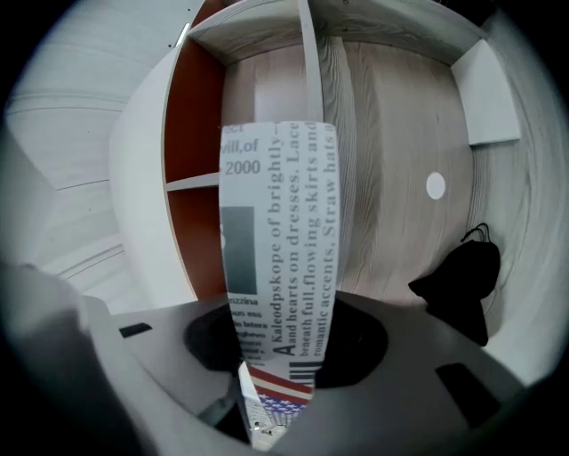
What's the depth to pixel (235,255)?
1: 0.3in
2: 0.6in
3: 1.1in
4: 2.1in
4
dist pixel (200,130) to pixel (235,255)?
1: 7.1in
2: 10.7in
2
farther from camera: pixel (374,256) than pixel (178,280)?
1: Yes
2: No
2
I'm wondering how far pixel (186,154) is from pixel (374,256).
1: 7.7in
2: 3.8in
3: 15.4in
3
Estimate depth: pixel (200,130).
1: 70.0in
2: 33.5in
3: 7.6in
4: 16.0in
3
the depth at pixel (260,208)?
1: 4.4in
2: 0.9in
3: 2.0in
3
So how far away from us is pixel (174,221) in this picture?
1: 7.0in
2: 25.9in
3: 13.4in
1
